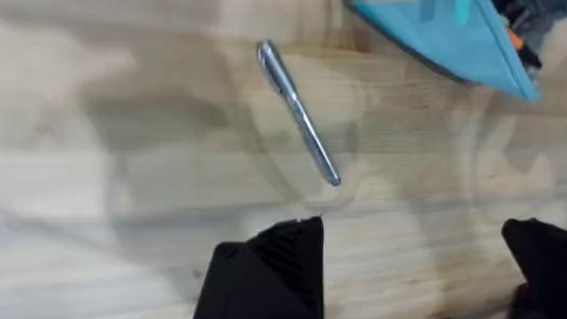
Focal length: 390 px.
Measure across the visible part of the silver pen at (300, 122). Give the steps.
True span ≈ 13.8 cm
Opposite edges: (261, 41), (331, 184)
Span in pixels = √((331 - 261)² + (184 - 41)²) = 159 px
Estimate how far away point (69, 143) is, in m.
0.270
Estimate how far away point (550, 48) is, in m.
0.452
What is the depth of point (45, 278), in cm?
29.0
